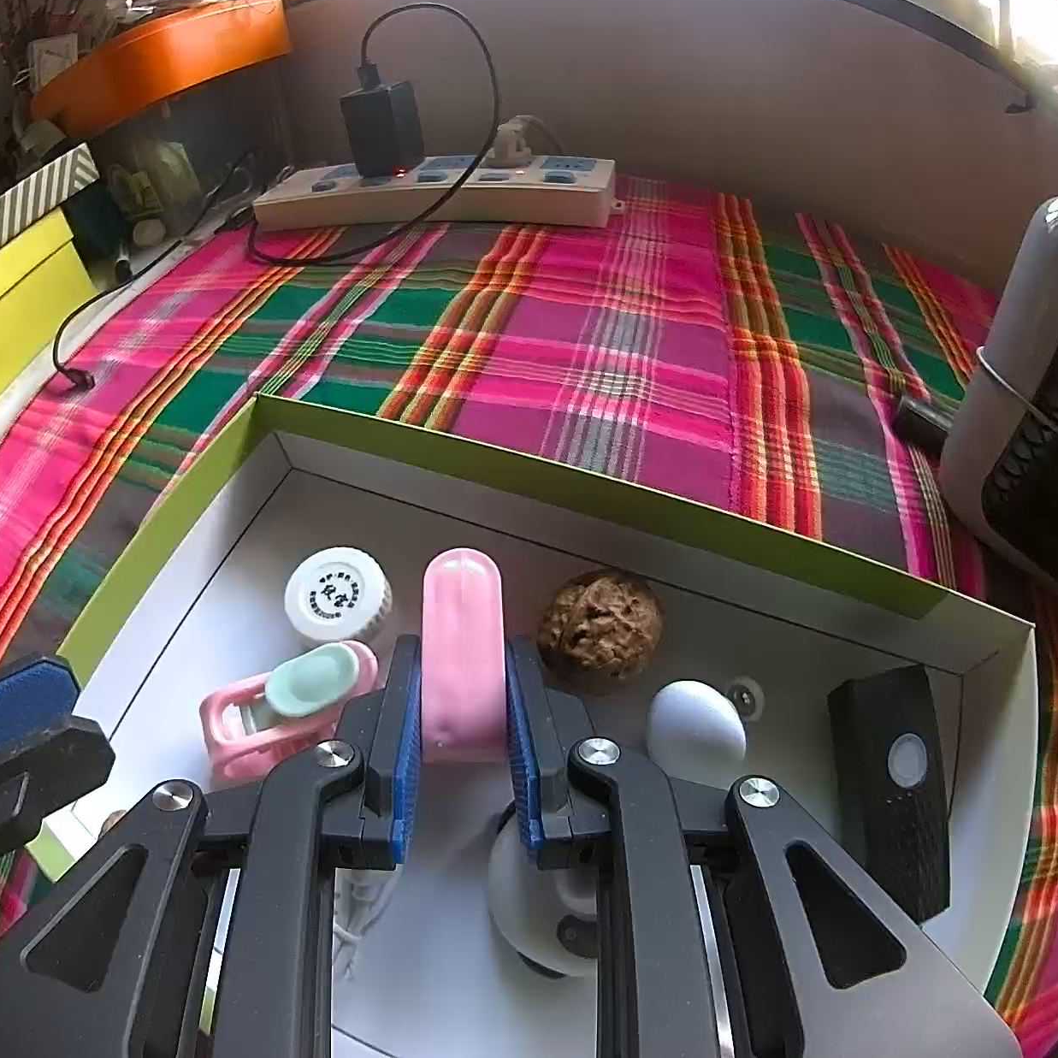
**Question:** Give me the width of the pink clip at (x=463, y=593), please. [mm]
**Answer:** The physical width of the pink clip at (x=463, y=593) comes out to 17 millimetres.

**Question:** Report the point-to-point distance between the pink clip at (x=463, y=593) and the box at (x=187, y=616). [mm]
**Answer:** The 3D distance between the pink clip at (x=463, y=593) and the box at (x=187, y=616) comes to 93 millimetres.

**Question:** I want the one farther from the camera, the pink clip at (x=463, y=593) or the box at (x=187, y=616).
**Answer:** Of the pink clip at (x=463, y=593) and the box at (x=187, y=616), the one with the larger depth is the box.

